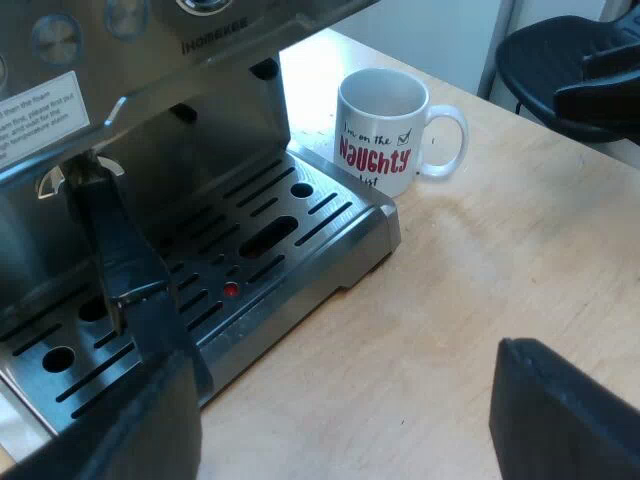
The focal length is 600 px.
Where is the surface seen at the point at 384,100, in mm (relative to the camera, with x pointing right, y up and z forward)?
(53, 147, 577)

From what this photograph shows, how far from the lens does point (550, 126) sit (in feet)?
3.383

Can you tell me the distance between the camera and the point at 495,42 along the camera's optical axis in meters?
1.464

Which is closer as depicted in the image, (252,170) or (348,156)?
(252,170)

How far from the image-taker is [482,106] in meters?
0.695

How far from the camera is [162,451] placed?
99mm

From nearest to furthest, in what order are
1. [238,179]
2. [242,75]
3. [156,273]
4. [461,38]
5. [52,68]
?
[52,68], [156,273], [242,75], [238,179], [461,38]

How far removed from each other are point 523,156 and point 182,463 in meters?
0.591

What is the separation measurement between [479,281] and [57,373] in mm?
329

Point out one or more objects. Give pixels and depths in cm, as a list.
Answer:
- machine (330, 225): 47.0 cm

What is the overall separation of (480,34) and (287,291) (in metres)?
1.231

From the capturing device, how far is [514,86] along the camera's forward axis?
1081 millimetres

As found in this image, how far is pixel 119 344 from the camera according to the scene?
0.388 meters

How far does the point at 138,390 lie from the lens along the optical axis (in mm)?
97

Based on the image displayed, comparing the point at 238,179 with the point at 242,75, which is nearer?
the point at 242,75

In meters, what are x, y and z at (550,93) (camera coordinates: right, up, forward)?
(0.382, 0.278, 1.051)

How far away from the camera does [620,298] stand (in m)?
0.508

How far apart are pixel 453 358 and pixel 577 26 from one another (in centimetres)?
101.2
